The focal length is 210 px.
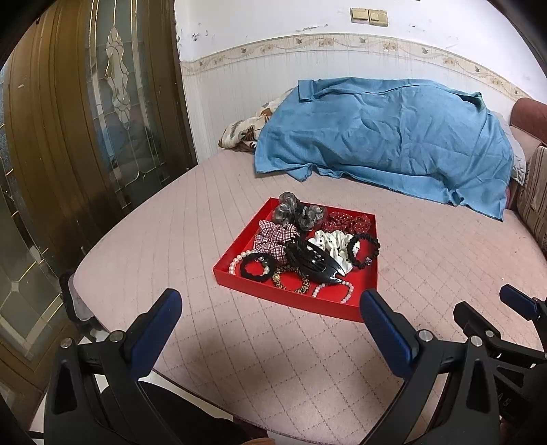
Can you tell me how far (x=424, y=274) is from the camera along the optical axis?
0.30 meters

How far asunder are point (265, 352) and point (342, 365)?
0.317ft

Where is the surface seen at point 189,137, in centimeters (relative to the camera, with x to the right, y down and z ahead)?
(-49.2, -55.6, 110.4)

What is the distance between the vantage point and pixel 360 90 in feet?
2.23

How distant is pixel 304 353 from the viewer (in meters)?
0.22

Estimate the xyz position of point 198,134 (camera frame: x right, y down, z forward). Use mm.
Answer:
(-448, -590, 1150)

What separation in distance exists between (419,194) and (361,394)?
57.9cm

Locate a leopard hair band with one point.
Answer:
[291,282]

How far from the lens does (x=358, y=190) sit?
56.1cm

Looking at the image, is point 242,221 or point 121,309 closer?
point 121,309

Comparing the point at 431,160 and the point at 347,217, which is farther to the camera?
the point at 431,160

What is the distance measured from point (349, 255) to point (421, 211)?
1.094 ft

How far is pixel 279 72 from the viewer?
32.15 inches

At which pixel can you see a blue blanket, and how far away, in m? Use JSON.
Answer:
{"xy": [383, 134], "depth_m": 0.535}

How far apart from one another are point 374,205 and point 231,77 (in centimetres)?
99.5

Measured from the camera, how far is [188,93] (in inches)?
38.43

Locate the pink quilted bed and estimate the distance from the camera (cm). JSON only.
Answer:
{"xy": [274, 359], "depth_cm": 22.0}

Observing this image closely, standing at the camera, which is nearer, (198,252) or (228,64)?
(198,252)

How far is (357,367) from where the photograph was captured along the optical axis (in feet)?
0.65

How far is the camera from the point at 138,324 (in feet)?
0.23

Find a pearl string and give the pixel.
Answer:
(344, 291)

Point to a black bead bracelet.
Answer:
(366, 250)
